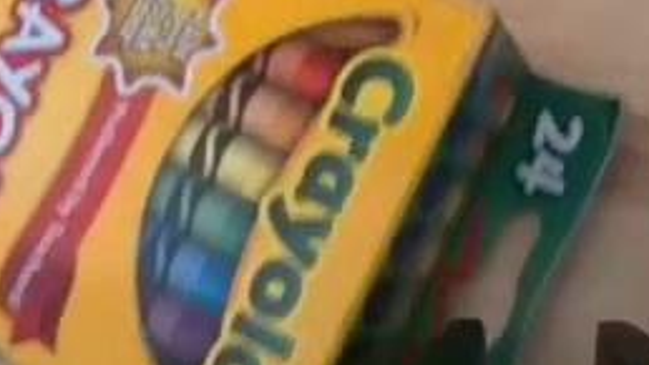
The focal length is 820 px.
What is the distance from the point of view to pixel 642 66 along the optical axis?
11.8cm

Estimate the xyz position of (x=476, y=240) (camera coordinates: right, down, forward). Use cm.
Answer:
(2.3, 0.9, 12.0)

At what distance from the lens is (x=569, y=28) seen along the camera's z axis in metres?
0.124

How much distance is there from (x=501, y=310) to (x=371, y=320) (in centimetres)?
2.4

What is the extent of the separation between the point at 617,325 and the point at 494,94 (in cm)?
3.6

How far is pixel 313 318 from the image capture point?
102 millimetres

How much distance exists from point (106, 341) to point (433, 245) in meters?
0.045

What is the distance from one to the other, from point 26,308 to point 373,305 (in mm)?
50

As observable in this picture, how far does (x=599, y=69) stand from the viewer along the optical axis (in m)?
0.121

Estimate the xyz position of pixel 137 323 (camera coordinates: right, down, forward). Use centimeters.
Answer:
(-2.4, 1.9, 11.3)

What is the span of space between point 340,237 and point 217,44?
0.108ft

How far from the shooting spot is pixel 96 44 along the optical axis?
4.88 inches

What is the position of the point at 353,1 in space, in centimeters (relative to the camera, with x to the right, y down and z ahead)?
(0.4, -2.4, 10.9)

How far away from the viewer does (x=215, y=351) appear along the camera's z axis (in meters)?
0.107

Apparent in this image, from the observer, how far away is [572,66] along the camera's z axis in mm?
122

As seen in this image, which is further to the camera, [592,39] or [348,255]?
[592,39]

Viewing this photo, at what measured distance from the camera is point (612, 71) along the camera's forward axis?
4.70 inches

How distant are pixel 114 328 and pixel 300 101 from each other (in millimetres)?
39

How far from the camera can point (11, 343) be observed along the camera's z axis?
0.398ft
